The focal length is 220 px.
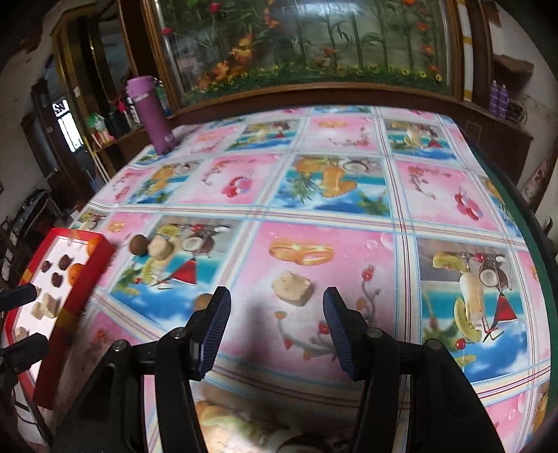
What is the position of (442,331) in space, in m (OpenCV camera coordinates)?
(0.113, 0.065, 0.103)

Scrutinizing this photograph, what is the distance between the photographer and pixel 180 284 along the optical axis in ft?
0.565

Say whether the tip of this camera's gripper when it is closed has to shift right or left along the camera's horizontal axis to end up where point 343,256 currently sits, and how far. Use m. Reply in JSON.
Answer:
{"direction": "right", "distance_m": 0.051}

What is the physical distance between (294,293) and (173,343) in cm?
8.5

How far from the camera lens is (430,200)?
0.615ft

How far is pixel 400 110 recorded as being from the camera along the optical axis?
0.335m

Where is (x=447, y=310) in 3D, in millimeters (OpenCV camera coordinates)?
(123, 54, 111)

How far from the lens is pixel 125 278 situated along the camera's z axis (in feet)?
0.617

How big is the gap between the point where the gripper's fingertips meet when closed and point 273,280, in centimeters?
3.1

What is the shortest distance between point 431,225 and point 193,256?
0.228 metres

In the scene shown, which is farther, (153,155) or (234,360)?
(153,155)

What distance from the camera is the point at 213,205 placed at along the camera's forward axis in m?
0.243

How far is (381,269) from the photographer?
0.487ft

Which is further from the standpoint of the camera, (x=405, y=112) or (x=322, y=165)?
(x=405, y=112)

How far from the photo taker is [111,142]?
1.248m

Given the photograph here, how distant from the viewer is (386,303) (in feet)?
0.426

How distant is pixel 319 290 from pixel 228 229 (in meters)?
0.108

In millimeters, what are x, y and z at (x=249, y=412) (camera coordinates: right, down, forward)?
(-16, 106, 96)

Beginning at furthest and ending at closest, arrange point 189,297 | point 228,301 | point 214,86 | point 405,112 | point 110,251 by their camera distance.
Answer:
1. point 214,86
2. point 405,112
3. point 110,251
4. point 189,297
5. point 228,301

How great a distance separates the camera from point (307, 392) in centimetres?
10.1

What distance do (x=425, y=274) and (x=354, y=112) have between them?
0.360 m

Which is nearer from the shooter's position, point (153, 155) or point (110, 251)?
point (110, 251)

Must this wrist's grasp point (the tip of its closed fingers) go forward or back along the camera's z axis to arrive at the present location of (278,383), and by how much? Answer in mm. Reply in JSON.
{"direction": "back", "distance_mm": 22}

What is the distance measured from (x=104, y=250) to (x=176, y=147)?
349 millimetres

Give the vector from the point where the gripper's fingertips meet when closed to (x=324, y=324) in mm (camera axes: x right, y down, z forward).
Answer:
(30, 22, 1)

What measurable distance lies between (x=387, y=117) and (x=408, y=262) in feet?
1.066

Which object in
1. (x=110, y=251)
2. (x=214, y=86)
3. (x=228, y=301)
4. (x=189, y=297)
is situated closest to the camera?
(x=228, y=301)
